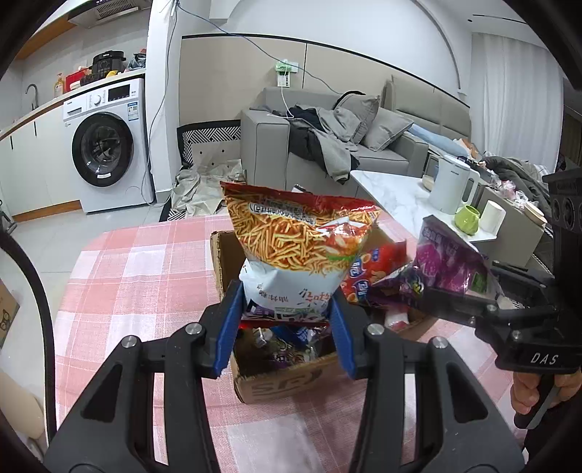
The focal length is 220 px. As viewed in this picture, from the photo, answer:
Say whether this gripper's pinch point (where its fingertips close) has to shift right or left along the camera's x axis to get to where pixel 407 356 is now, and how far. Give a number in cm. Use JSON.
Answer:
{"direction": "right", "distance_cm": 4.4}

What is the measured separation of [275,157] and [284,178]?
180mm

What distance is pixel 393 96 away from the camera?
252.6 centimetres

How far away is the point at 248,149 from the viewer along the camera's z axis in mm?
1828

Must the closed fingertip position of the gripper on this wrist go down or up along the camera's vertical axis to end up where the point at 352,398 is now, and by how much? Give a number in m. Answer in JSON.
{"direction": "down", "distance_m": 0.192}

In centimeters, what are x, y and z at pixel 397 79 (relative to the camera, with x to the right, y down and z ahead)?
(159.3, -214.8, 240.1)

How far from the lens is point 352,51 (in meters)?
2.162

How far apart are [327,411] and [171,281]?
34.9cm

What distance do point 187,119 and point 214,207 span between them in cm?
127.8

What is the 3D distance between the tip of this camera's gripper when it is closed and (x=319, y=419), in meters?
0.224

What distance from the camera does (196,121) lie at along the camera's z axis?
221.2 cm

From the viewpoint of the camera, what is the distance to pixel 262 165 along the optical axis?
1.569 meters

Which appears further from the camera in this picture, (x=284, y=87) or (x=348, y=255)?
(x=284, y=87)

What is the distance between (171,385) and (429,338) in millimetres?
395

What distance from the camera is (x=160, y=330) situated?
29.5 cm

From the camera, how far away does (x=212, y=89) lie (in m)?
2.069

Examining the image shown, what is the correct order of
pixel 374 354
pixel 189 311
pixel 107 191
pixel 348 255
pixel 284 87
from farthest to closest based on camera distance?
1. pixel 284 87
2. pixel 107 191
3. pixel 189 311
4. pixel 348 255
5. pixel 374 354

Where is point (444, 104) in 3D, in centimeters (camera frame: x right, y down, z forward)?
(280.2, -221.7, 276.3)

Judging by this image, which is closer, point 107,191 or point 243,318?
point 243,318

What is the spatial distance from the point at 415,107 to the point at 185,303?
3.794 metres

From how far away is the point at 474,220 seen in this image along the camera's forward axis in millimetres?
814

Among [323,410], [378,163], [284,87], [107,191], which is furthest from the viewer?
[284,87]

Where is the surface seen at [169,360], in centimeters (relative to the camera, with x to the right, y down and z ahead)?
(-3.7, 4.2, 5.6)

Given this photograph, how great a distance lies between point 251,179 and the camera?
1.724 meters

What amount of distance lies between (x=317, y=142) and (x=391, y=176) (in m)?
0.623

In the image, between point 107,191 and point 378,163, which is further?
point 378,163

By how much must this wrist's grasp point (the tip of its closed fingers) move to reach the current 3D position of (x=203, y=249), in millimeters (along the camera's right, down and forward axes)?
(-182, 9, 341)
